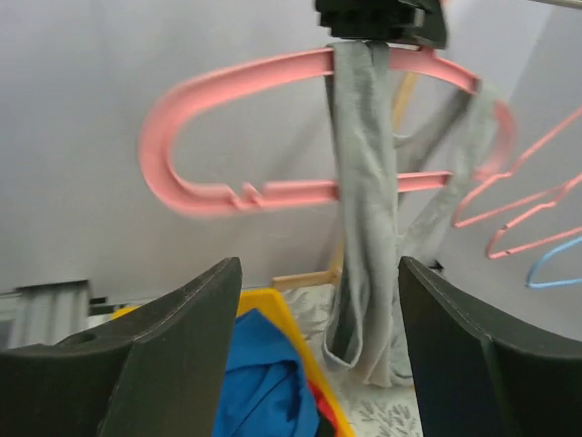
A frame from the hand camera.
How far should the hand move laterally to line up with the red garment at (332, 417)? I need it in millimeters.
right by 14 mm
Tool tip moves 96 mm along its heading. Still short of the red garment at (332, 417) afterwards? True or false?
false
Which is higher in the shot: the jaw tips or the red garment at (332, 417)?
the jaw tips
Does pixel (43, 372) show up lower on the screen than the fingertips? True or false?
true
